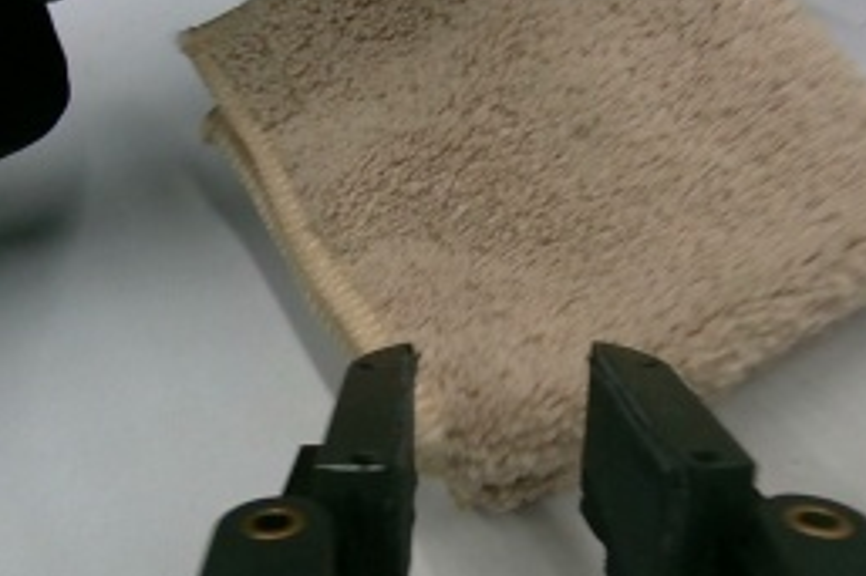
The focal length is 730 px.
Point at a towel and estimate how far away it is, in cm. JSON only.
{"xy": [571, 173], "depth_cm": 16.6}
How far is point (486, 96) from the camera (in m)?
0.178
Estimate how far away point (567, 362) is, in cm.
13.4
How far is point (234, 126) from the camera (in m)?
0.188
